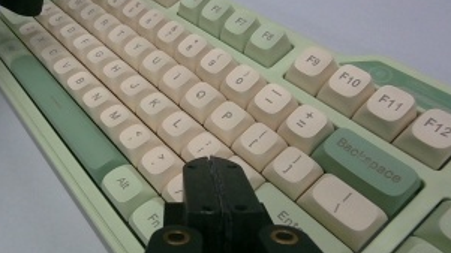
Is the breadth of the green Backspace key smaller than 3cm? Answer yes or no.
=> Yes
